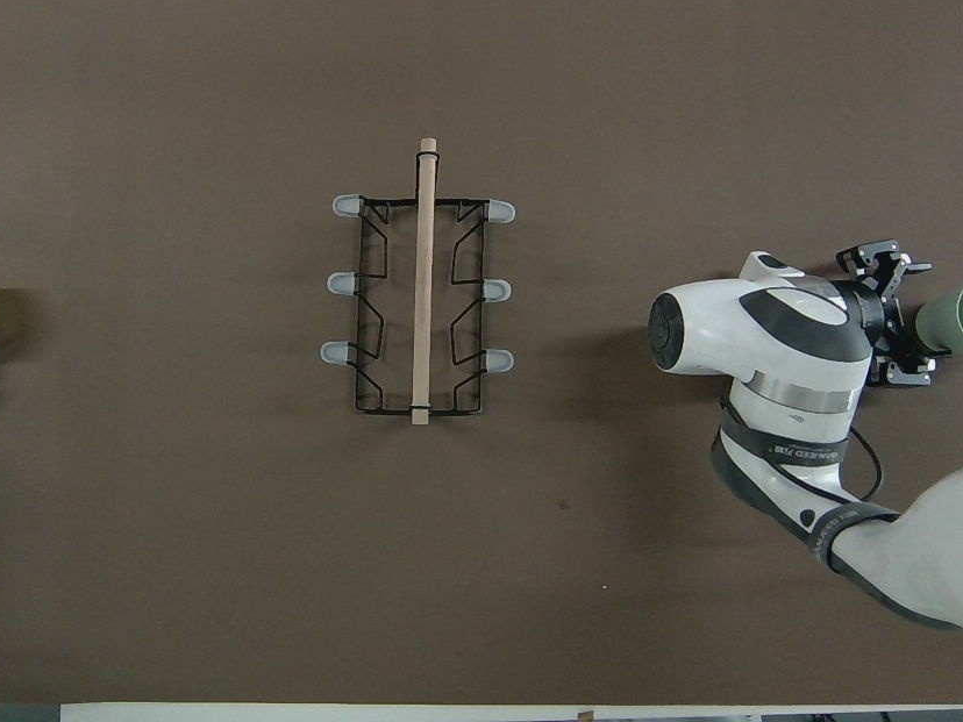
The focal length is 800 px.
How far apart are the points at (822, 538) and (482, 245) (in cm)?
43.2
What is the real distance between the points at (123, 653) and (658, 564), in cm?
55.8
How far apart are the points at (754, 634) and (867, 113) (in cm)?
57.4
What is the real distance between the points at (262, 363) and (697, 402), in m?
0.464
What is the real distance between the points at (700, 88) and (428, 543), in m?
0.578
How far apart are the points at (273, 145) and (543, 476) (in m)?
0.462
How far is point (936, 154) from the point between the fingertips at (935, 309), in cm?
18.0
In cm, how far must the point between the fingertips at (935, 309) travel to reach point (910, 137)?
19.5
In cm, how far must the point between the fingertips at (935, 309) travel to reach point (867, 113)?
22.7
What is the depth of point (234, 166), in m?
0.878
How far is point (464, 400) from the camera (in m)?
0.843
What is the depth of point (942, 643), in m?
0.814
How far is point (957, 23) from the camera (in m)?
0.890
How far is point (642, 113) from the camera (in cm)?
88.2
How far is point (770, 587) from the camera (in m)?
0.819
